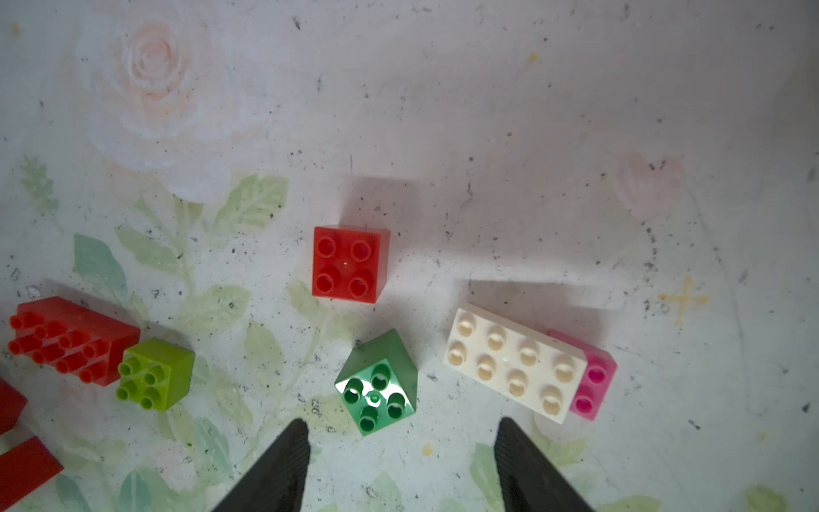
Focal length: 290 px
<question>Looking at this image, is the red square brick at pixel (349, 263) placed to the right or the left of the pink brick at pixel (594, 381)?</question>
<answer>left</answer>
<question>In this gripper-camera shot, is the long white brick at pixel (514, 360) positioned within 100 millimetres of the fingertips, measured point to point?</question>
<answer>yes</answer>
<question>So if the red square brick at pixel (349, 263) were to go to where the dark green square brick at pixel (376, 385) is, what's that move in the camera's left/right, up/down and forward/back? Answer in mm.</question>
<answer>right 12 millimetres, down 57 millimetres, forward 7 millimetres</answer>
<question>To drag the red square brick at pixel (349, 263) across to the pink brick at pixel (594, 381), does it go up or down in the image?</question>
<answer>down</answer>
